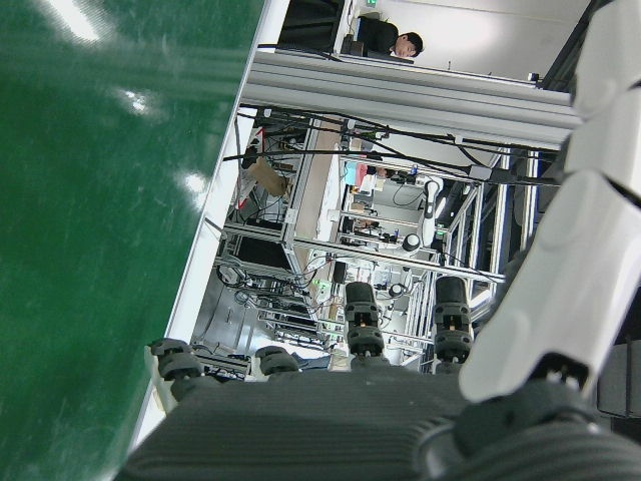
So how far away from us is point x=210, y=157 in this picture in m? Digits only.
0.360
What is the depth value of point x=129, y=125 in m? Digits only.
0.226
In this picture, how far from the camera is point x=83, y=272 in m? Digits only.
0.212
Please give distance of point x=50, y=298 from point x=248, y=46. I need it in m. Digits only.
0.292
